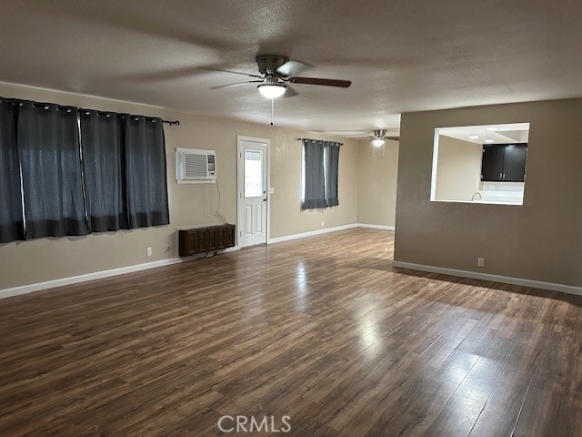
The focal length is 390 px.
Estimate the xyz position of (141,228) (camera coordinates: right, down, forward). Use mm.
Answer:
(-2256, 158, 5832)

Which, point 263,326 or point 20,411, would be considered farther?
point 263,326

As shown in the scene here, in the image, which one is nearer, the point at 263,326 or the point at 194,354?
the point at 194,354

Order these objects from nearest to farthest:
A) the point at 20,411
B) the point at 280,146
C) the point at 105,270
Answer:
1. the point at 20,411
2. the point at 105,270
3. the point at 280,146

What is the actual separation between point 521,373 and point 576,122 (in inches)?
137

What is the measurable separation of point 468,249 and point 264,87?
12.8 ft

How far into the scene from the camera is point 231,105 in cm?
551

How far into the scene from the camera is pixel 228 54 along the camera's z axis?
3207 millimetres

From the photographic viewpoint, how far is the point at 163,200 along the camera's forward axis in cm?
605

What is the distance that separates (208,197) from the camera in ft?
22.5

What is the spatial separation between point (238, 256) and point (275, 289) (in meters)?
2.14

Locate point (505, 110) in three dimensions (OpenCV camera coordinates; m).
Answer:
(2.86, -1.44, 5.17)

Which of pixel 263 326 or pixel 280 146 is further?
pixel 280 146

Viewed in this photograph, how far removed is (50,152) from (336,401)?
4379mm

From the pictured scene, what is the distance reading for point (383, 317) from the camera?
3.99 metres

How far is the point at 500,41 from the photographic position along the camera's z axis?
278 cm

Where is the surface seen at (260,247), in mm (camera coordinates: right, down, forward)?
(-620, 583, 7867)

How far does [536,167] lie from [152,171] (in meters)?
5.36

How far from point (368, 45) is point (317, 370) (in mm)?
2476

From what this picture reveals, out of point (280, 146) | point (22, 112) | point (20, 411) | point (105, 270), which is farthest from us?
point (280, 146)

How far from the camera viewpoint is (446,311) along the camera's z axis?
4.18m

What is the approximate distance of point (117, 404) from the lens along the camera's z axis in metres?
2.43

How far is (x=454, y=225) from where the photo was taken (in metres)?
5.71
